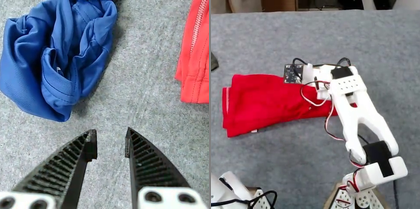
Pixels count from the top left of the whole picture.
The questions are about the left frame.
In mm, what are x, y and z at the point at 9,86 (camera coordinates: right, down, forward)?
(-102, -19, 212)

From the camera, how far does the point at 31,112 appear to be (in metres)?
0.23

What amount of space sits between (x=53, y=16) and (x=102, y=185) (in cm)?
22.3

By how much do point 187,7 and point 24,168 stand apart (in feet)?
1.05

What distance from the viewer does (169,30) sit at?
24.8 centimetres

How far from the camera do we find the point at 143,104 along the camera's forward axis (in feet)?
0.82

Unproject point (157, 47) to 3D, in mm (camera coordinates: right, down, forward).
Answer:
(68, -73, 251)

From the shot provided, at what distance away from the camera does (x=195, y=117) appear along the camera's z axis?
23.0 centimetres

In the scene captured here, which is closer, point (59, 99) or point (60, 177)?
point (60, 177)

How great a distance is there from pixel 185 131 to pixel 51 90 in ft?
0.53

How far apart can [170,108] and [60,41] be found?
0.501 feet

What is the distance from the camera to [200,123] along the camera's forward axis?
8.98 inches

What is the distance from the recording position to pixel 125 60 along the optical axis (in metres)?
0.27

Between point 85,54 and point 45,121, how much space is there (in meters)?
0.12

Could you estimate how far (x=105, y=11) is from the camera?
0.25 meters

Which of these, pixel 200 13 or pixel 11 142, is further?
pixel 11 142

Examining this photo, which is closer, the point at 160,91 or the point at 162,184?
the point at 162,184

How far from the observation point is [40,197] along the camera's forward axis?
74 millimetres

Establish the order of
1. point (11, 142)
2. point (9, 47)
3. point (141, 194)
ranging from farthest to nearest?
point (11, 142) > point (9, 47) > point (141, 194)

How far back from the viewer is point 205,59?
221 mm

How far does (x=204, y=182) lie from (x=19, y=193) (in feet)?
0.69

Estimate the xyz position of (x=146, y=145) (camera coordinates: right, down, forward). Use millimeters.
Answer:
(24, 23, 112)

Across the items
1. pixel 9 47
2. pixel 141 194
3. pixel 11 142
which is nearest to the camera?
pixel 141 194
